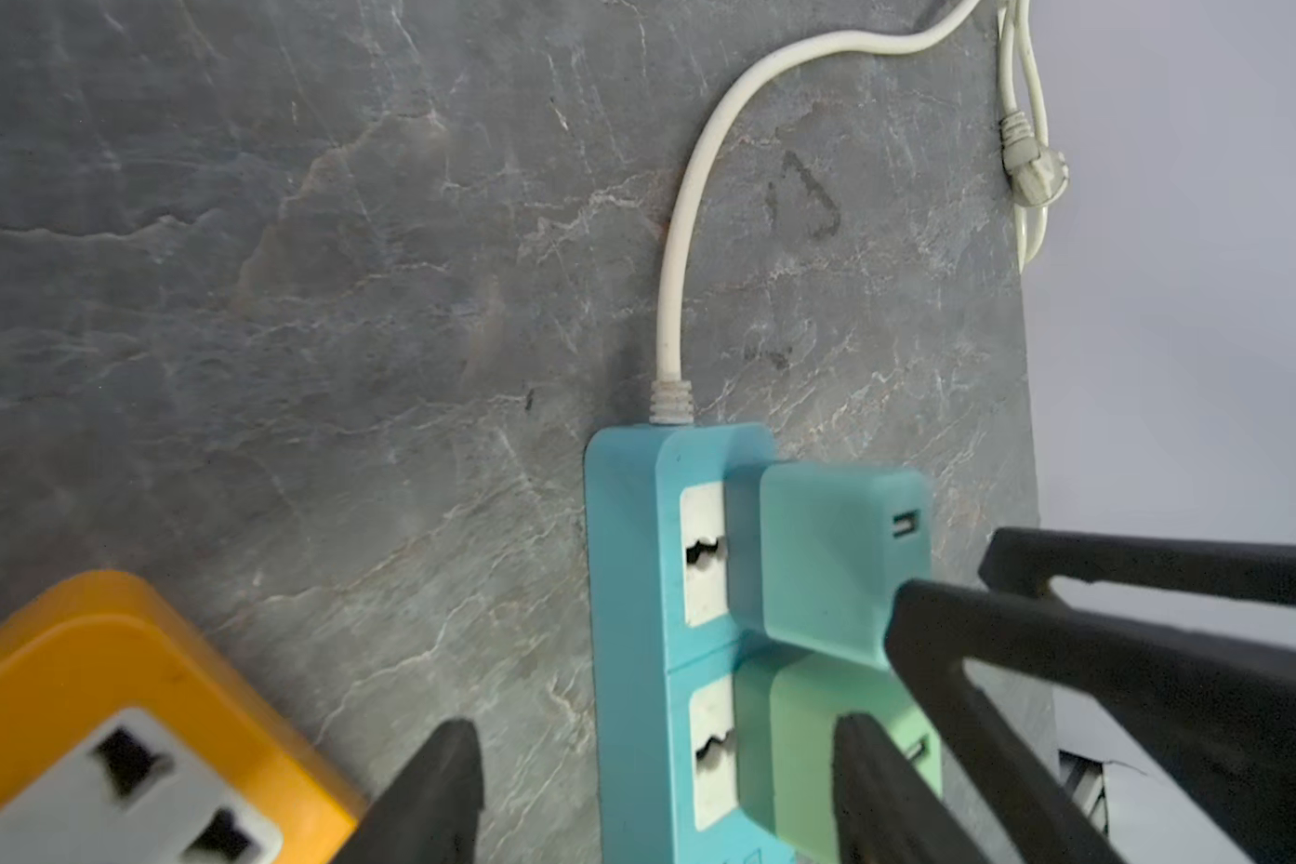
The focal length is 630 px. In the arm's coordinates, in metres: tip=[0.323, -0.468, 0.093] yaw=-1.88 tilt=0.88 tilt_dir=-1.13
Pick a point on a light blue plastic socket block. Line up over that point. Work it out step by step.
Light blue plastic socket block: at (841, 526)
Where the gripper would land: (431, 650)
Error right in the image ≈ 0.066 m
Error up in the image ≈ 0.027 m
Image right, in the arm's axes = (cos(yaw), sin(yaw)) = (cos(-1.88), sin(-1.88)) = (-0.304, -0.953)
Image up, in the arm's axes = (-sin(yaw), cos(yaw)) = (0.953, -0.304)
Move = error right × image right + error up × image up = 0.066 × (-0.304, -0.953) + 0.027 × (0.953, -0.304) = (0.006, -0.071) m
New position = tip + move = (0.323, -0.468) + (0.006, -0.071) = (0.329, -0.539) m
Distance to move = √(0.006² + (-0.071)²) = 0.071 m
Lined up before the move (within 0.02 m)? 0.071 ≥ 0.02, so no
